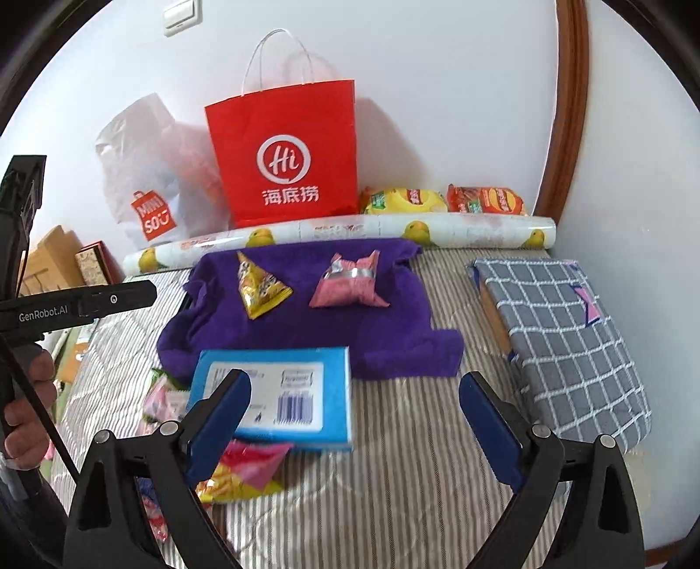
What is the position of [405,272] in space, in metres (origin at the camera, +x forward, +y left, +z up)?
(0.358, -0.067, 0.034)

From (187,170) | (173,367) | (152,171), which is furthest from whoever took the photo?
(187,170)

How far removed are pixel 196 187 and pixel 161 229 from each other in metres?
0.108

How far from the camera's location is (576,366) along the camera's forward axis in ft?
0.812

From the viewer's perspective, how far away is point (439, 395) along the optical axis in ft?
0.886

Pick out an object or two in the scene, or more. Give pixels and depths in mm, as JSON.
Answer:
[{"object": "pink snack packet", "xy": [350, 285], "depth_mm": 334}, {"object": "red paper bag", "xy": [284, 158], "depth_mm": 365}, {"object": "purple towel", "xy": [306, 332], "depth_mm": 329}, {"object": "yellow snack packet", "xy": [257, 285], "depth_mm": 344}, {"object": "blue box", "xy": [275, 393], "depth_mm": 215}]

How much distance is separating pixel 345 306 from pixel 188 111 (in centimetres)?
51.3

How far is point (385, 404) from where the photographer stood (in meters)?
0.267

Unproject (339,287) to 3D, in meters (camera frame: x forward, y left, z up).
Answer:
(0.343, 0.020, 0.013)

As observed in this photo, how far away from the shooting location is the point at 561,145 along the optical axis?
0.401 meters

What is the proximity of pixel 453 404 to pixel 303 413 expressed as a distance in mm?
160

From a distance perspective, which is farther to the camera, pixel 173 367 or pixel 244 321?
pixel 244 321

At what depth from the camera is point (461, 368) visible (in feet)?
0.958

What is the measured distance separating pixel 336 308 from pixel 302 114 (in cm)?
28.4

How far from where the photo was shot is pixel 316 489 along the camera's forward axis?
8.01 inches

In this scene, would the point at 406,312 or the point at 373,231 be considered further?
the point at 373,231

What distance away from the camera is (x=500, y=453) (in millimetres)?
68

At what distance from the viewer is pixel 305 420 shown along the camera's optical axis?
0.200 metres
